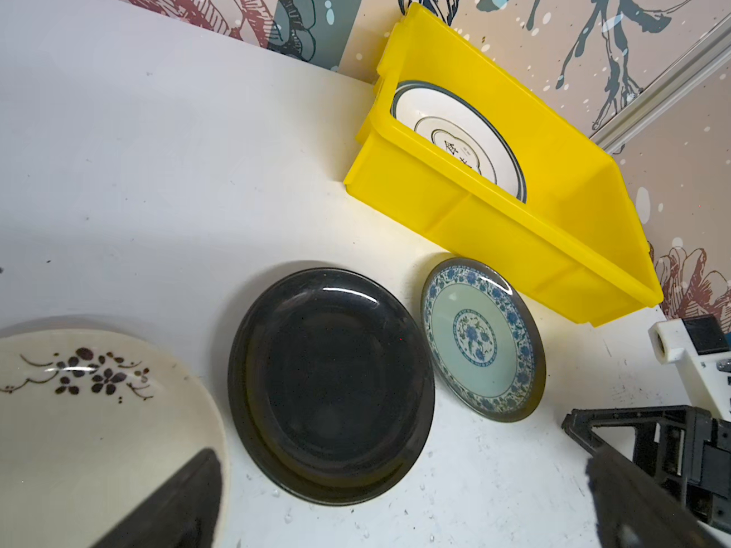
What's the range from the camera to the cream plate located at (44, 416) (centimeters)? Maybe 21 cm.
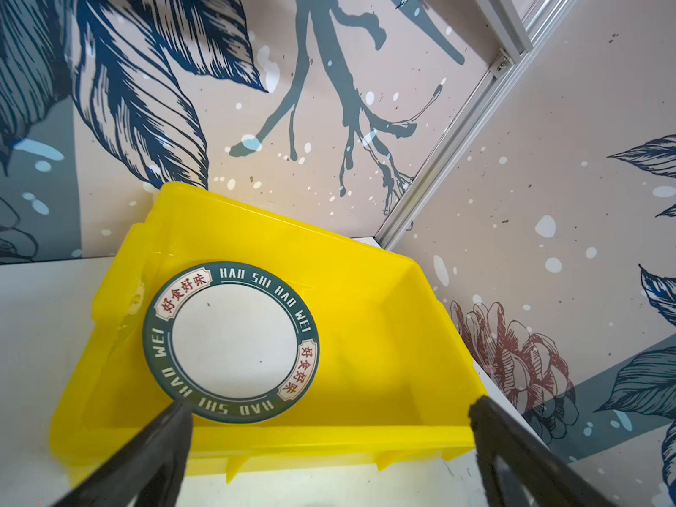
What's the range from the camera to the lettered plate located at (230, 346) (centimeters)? Maybe 30 cm.
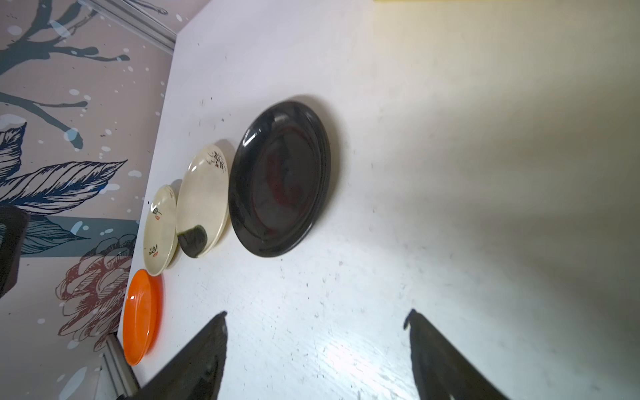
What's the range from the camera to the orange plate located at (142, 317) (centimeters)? Maybe 43 cm.
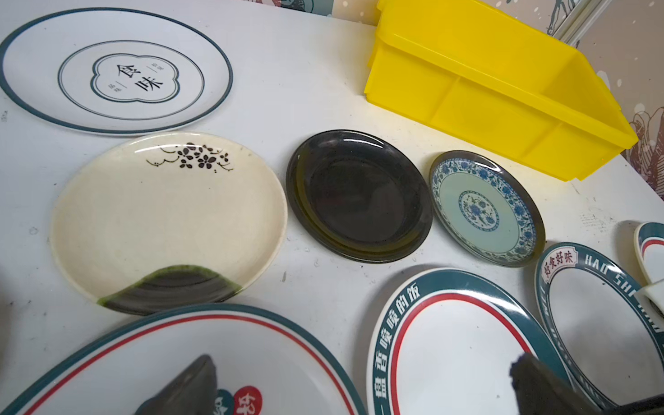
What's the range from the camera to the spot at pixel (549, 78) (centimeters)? Maybe 52 cm.
